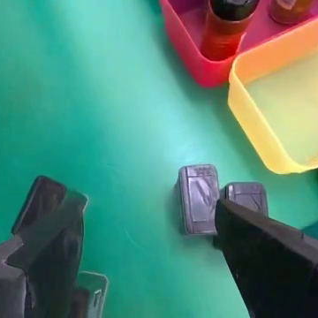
What is the separation between the fingertips and the yellow bin @ <315, 97>? Report lengths in centimetres.
My estimate: 31.4 cm.
